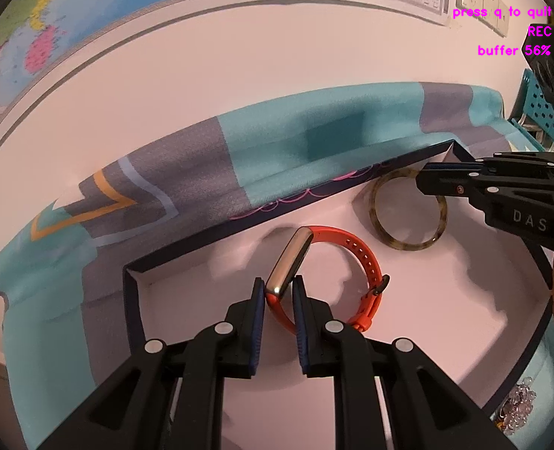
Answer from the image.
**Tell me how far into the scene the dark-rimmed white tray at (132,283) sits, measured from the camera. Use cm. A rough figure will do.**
12

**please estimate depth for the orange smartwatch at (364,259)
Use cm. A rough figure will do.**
13

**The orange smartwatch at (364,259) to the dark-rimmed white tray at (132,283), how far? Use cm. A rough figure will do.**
14

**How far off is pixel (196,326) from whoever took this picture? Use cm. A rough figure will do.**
12

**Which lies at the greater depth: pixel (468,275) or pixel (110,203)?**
pixel (110,203)

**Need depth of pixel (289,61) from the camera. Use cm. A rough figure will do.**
16

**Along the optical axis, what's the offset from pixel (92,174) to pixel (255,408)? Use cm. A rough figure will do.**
-6

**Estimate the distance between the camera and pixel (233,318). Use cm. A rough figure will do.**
8

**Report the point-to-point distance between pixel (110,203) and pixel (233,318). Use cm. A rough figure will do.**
17

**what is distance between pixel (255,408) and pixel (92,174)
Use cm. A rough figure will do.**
23

